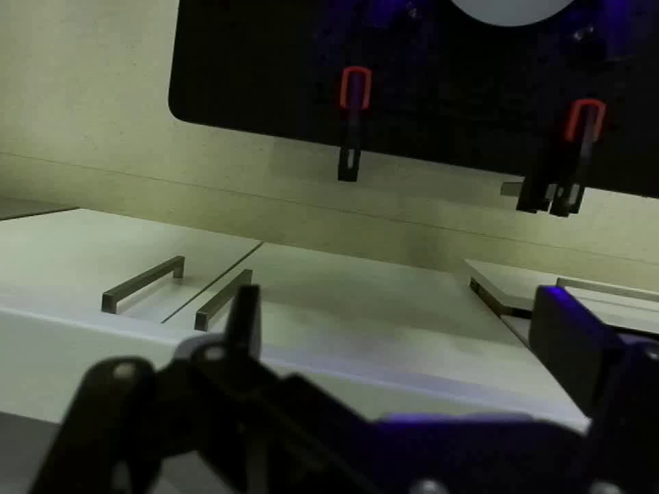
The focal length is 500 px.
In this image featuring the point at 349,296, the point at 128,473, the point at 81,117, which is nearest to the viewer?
the point at 128,473

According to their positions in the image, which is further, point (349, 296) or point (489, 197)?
point (489, 197)

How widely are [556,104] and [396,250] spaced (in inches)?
30.12

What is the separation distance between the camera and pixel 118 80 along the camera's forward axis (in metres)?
1.226

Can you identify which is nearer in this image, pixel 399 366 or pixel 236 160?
pixel 399 366

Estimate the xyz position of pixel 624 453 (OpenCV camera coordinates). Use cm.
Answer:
(4.5, 3.1, 7.9)

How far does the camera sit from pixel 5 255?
28.16 inches

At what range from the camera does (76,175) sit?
1.278m

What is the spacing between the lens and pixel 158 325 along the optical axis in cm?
46.8

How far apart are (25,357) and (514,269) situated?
104.4 cm

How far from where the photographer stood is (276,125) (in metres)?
0.586

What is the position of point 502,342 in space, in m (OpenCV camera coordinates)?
(0.251, 0.140, 0.752)

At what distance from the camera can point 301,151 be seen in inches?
50.22

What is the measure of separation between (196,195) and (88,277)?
63.4cm

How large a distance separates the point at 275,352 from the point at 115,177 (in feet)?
3.291

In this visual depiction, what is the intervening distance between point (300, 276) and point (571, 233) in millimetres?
749

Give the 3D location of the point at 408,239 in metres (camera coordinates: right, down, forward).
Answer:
(0.200, -0.020, 1.312)

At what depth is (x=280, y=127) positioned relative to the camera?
58.6 centimetres

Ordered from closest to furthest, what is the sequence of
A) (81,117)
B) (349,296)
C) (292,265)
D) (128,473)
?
1. (128,473)
2. (349,296)
3. (292,265)
4. (81,117)

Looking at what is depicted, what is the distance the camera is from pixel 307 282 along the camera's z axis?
912 mm

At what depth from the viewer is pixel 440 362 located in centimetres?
61.9

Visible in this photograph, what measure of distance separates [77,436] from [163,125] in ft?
4.170

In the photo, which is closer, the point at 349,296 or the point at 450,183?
the point at 349,296
